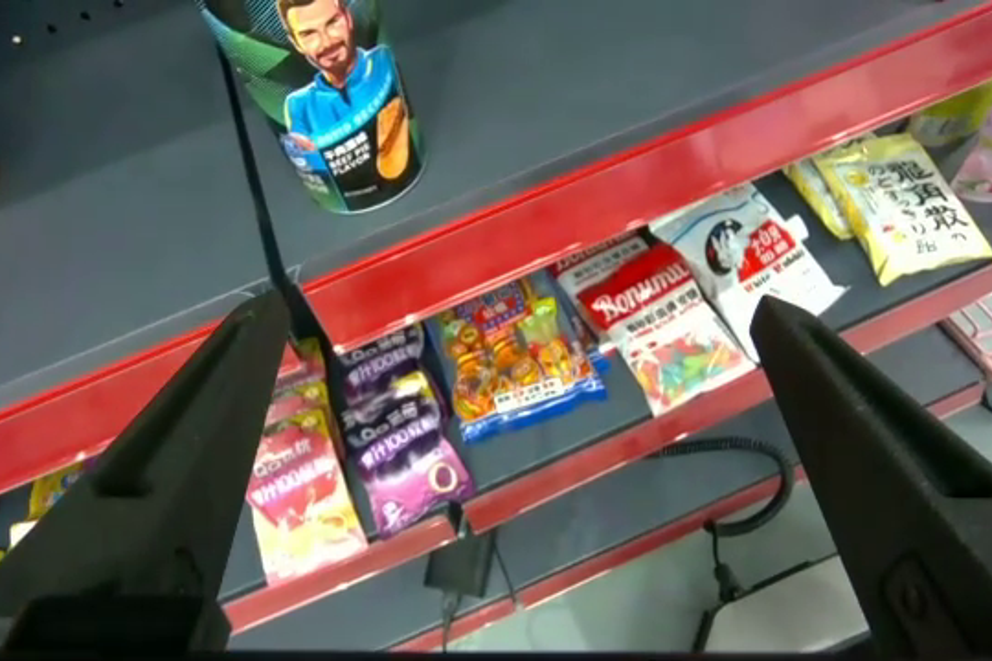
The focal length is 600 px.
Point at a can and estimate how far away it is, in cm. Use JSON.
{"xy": [305, 48], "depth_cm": 22.2}
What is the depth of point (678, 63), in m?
0.309
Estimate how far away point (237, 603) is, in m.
0.624
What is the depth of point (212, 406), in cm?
9.3
